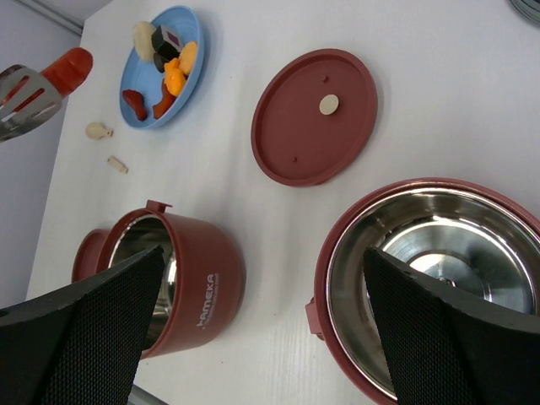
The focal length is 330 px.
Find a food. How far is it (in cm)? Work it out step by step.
Location: (133, 97)
Opposite edges: (127, 89), (147, 116)
Span in pixels = √((147 − 127)² + (116 − 89)²) = 34 px
Actual span ≈ 5.7 cm
Depth = focal length × actual span ÷ span in pixels = 330 × 5.7 ÷ 34 = 55.3 cm
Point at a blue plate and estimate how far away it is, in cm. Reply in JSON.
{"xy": [141, 76], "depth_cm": 56.2}
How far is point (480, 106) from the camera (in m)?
0.257
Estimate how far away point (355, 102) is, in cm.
31.6
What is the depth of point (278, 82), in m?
0.375
